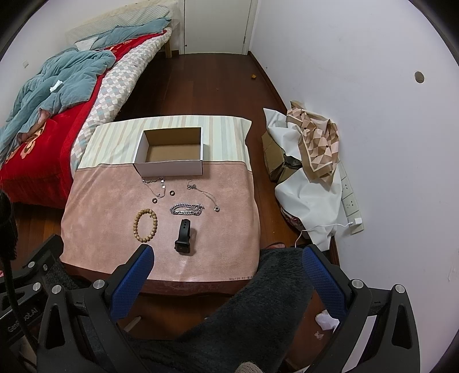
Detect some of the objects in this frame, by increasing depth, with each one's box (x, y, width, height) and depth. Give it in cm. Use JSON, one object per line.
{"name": "black smartwatch", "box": [175, 219, 15, 35], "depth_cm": 36.1}
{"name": "silver necklace", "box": [170, 203, 34, 13], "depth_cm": 43.8}
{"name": "white cardboard box", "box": [134, 127, 69, 51], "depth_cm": 51.0}
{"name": "white charger plug", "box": [349, 217, 14, 9], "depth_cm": 61.7}
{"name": "white power strip", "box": [338, 160, 26, 74], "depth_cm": 69.3}
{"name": "brown patterned paper bag", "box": [286, 102, 53, 84], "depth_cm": 76.7}
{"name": "brown cardboard box", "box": [262, 131, 40, 51], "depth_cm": 87.9}

